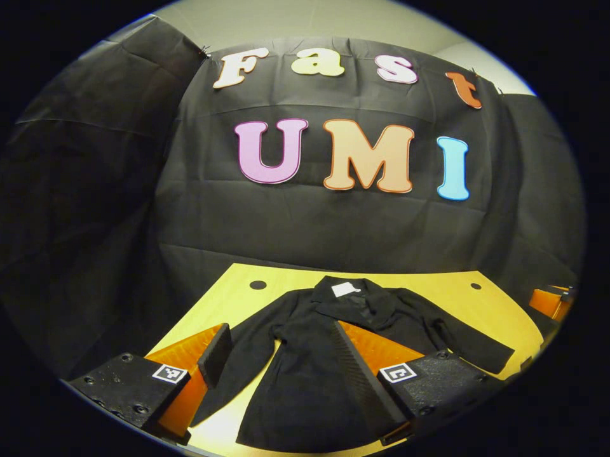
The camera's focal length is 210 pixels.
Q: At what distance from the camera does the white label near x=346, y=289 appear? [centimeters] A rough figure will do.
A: Along the camera's viewing axis, the white label near x=346, y=289 is 59 centimeters out.
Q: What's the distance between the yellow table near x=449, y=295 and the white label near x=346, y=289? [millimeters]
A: The Euclidean distance from the yellow table near x=449, y=295 to the white label near x=346, y=289 measures 389 millimeters.
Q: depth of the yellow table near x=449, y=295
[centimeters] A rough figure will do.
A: The distance between the lens and the yellow table near x=449, y=295 is 53 centimeters.
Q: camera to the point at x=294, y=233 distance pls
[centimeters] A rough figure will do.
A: Relative to the camera, the point at x=294, y=233 sits at a depth of 81 centimeters.
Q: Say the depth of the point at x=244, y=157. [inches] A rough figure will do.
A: Relative to the camera, the point at x=244, y=157 sits at a depth of 30 inches.
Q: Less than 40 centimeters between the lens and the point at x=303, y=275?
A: no
